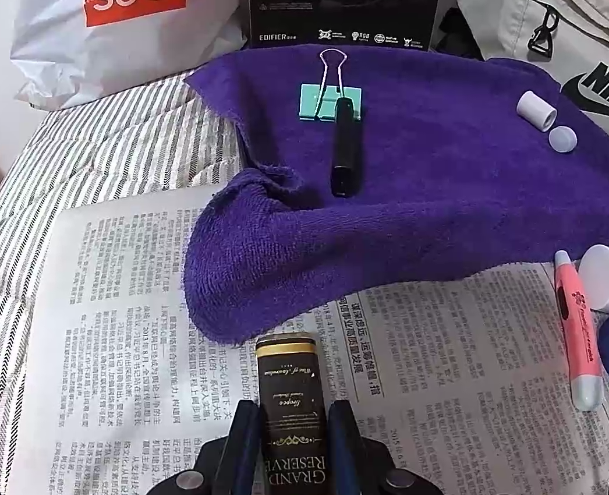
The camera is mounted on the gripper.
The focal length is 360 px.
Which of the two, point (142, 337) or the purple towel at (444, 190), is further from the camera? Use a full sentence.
Of the two, point (142, 337) and the purple towel at (444, 190), the farther is the purple towel at (444, 190).
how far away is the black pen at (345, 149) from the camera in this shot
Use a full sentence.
The estimated depth of the black pen at (345, 149) from the camera is 0.181 m.
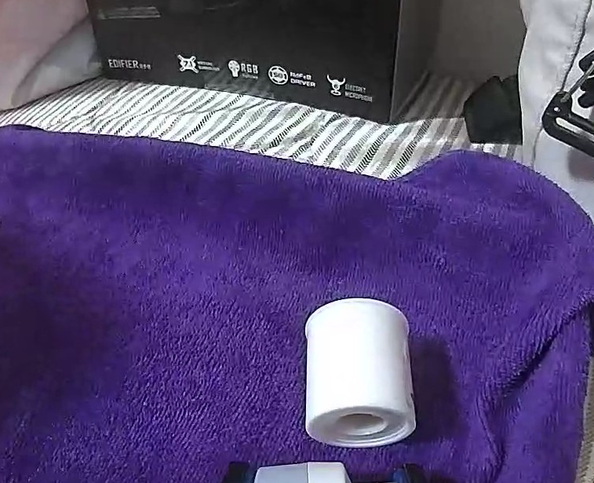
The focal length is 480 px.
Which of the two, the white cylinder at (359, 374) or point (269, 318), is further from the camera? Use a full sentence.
Of the two, the white cylinder at (359, 374) and point (269, 318), the farther is point (269, 318).
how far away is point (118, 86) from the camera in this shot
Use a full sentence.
The estimated depth of point (118, 86) from the camera is 0.318 m.
